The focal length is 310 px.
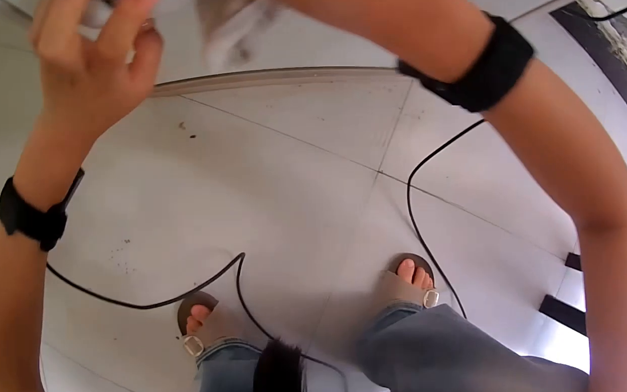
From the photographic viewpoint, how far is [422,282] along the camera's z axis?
0.489 m

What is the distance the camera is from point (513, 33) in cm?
12.6

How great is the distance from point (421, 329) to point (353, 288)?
192 millimetres

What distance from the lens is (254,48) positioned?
0.658ft

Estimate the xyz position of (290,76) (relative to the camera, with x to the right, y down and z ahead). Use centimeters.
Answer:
(-4.0, -19.3, 47.5)

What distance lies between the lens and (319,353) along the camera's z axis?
1.666 ft

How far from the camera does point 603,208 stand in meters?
0.128

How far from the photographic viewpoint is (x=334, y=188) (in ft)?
1.673

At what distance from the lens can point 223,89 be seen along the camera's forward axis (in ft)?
1.520

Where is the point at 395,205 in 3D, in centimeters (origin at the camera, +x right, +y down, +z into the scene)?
(13.8, 1.5, 51.3)

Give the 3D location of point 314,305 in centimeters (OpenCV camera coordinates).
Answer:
(0.0, 18.5, 50.5)

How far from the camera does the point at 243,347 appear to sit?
422mm

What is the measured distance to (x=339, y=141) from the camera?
1.651 feet
